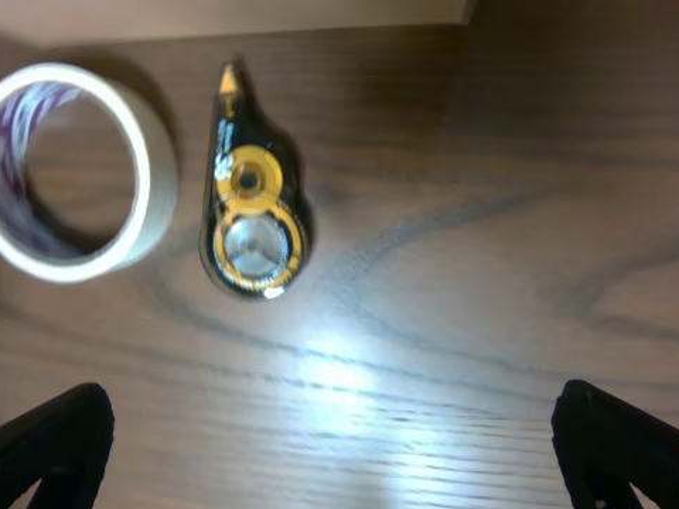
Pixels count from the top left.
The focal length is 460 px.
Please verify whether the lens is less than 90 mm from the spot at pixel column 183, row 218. no
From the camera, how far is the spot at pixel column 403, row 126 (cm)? Relative to the camera, the spot at pixel column 403, row 126 sits at a depth of 19.1 cm.
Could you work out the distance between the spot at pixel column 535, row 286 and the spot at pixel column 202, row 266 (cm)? Measured point to point, the spot at pixel column 535, row 286 and the spot at pixel column 202, row 266 are 14.7 cm apart.
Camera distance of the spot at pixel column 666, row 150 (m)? Relative to the camera, the spot at pixel column 666, row 150 sits at a depth of 0.177 m.
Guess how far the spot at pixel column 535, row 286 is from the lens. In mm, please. Looking through the camera, the spot at pixel column 535, row 286 is about 192 mm away.
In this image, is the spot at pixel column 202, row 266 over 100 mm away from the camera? yes
